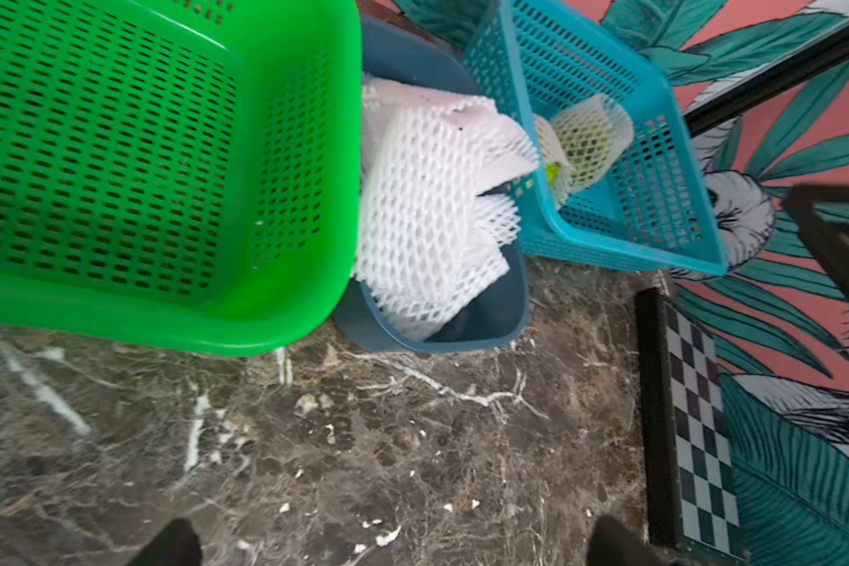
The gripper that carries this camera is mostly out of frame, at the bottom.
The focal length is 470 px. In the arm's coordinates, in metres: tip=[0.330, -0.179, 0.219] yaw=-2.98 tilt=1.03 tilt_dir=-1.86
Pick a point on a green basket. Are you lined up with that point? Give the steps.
Green basket: pixel (49, 70)
Where the gripper would land if lowered vertically: (165, 516)
Offset right in the picture: about -0.105 m
Offset up in the picture: about 0.222 m
Picture right, in the arm's axes = (cos(yaw), sin(yaw)) = (cos(-2.98), sin(-2.98)) = (-0.987, -0.161)
Picture up, in the arm's axes = (-sin(yaw), cos(yaw)) = (0.161, -0.987)
Move = offset right * picture right + offset up * picture up = -0.105 * (-0.987, -0.161) + 0.222 * (0.161, -0.987) = (0.139, -0.202) m
New position = tip + move = (0.330, -0.179) + (0.139, -0.202) = (0.469, -0.381) m
Distance to move = sqrt(0.139^2 + (-0.202)^2) = 0.245 m
Lined up (within 0.02 m)? 0.245 >= 0.02, so no
